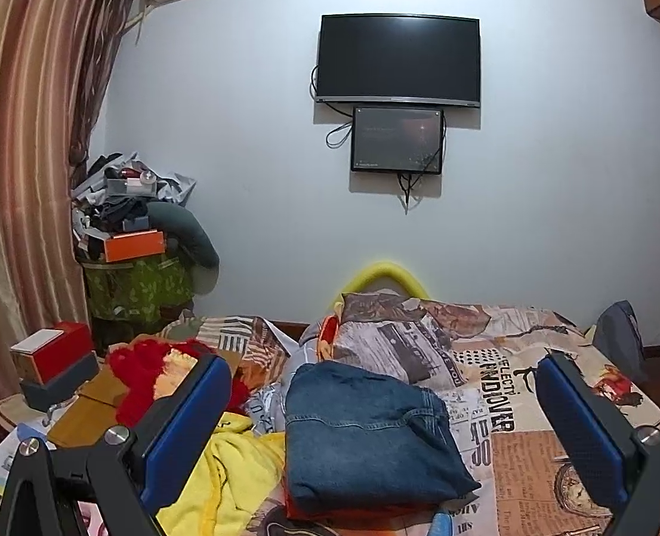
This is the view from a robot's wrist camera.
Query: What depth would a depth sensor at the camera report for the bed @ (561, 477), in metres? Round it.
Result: 0.4
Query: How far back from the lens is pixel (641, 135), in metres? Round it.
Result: 1.3
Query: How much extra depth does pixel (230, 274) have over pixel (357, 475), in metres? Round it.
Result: 1.4
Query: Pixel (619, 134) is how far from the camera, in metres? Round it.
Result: 1.3
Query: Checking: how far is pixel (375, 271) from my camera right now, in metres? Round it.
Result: 1.7
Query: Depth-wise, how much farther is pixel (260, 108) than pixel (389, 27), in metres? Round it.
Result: 0.3
